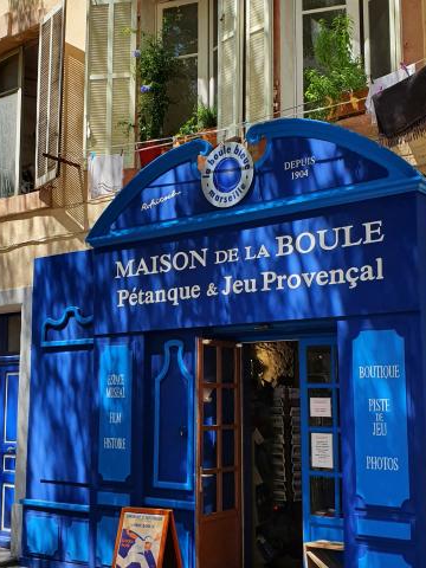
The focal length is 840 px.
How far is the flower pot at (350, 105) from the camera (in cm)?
734.4
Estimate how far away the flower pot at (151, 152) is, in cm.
883.6
